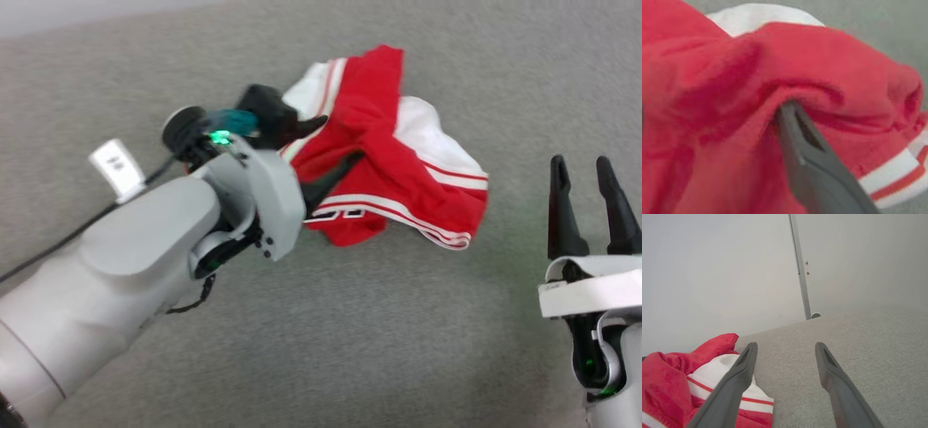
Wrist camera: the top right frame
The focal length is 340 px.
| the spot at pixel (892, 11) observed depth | 12.9 in |
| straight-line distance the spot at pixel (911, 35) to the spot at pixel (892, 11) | 1.2 in |
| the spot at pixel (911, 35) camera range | 12.4 in |
